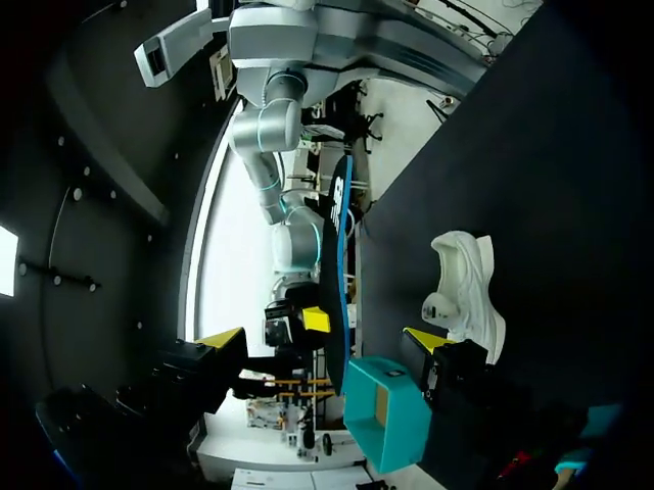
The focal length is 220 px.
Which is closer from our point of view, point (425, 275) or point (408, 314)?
point (425, 275)

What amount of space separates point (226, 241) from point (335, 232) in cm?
340.8

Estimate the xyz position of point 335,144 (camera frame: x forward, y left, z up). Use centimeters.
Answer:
(402.0, -21.1, 215.4)

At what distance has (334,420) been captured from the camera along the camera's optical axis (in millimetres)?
2672

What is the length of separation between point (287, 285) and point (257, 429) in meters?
3.673

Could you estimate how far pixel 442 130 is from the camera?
462 millimetres

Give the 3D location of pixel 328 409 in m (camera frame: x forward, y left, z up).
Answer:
(2.734, -0.051, -2.522)

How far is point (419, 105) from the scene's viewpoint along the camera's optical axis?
1.682 meters

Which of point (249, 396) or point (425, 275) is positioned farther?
point (249, 396)

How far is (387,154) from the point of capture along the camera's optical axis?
8.056ft

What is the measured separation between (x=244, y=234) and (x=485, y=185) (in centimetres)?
336.8

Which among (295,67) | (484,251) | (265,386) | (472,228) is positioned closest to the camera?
(484,251)

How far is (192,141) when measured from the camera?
10.073 ft

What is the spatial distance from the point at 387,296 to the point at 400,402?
0.419m

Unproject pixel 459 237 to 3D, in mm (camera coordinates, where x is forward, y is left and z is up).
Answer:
(339, -244, 24)

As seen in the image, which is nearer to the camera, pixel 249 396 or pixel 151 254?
pixel 249 396

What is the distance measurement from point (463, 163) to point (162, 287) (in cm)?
345.2

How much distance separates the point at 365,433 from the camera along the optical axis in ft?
1.847

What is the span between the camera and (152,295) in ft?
7.823

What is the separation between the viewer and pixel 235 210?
335.9 cm

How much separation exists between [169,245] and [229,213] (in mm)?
1153

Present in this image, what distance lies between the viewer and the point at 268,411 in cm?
261.7

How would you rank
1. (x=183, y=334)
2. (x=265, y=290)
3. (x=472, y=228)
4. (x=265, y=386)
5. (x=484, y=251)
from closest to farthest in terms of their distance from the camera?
1. (x=484, y=251)
2. (x=472, y=228)
3. (x=265, y=386)
4. (x=183, y=334)
5. (x=265, y=290)
